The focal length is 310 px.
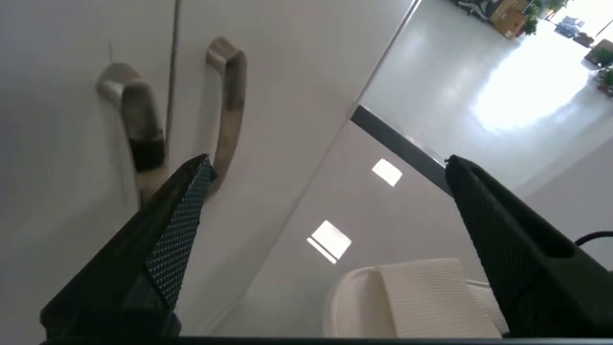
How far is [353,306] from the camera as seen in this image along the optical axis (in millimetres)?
217

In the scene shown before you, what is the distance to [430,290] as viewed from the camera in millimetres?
234

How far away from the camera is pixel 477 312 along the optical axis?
22.4 cm

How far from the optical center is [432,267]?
25.0cm

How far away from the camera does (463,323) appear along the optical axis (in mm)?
220
